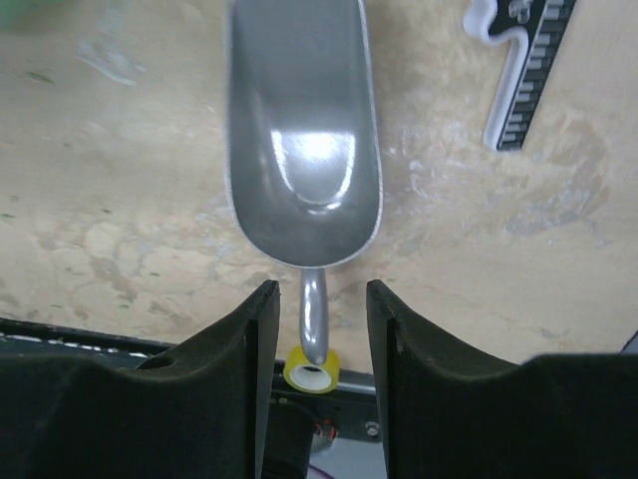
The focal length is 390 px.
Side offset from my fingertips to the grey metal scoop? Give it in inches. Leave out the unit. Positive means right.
-0.5
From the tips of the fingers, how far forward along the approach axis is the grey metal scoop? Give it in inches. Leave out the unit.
3.9
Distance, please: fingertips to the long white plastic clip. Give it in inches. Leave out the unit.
5.7
